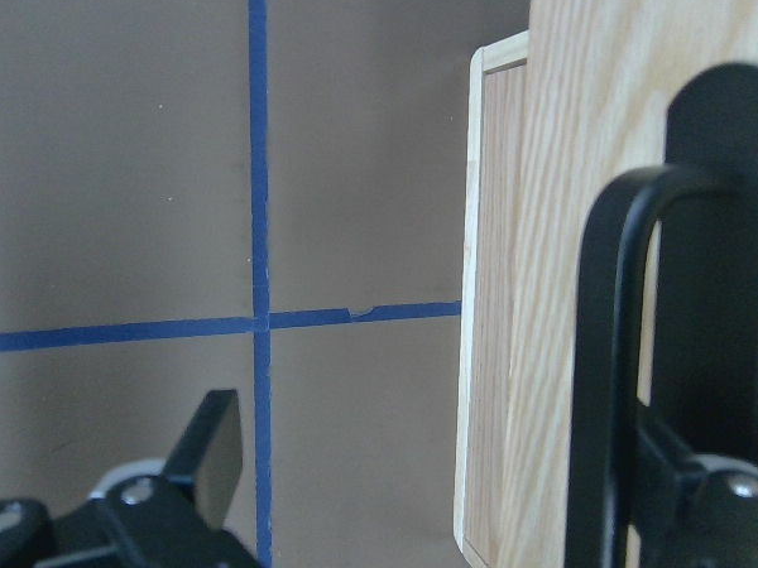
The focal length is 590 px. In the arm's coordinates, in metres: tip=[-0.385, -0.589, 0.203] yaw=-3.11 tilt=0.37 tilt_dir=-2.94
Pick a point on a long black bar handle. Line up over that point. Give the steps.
Long black bar handle: pixel (628, 208)
Spot straight below the gripper: (279, 283)
Gap right in the picture ≈ 0.033 m
Gap up in the picture ≈ 0.054 m
Picture right, in the arm's axes = (cos(yaw), sin(yaw)) = (cos(-3.11), sin(-3.11)) = (-1.000, -0.032)
Picture up, in the arm's axes = (-sin(yaw), cos(yaw)) = (0.032, -1.000)
Move = gap right × picture right + gap up × picture up = 0.033 × (-1.000, -0.032) + 0.054 × (0.032, -1.000) = (-0.031, -0.055) m
Target = tip + move = (-0.385, -0.589) + (-0.031, -0.055) = (-0.416, -0.644) m
Distance to move = √((-0.031)² + (-0.055)²) = 0.063 m
Lined up before moving (within 0.02 m)? 0.063 ≥ 0.02, so no
